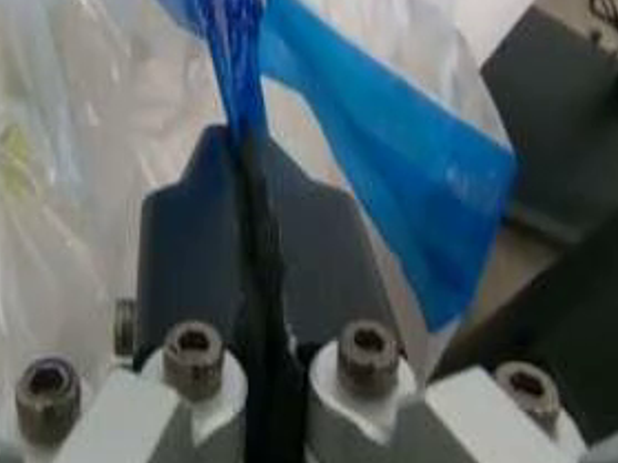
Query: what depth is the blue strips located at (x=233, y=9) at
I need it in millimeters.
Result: 132
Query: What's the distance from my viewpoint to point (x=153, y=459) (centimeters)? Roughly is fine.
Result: 7
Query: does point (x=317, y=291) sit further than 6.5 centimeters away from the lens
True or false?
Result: true
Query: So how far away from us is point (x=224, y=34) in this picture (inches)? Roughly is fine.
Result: 5
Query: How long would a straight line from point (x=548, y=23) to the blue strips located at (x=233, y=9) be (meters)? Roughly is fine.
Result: 1.39
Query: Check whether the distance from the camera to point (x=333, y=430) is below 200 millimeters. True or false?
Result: true
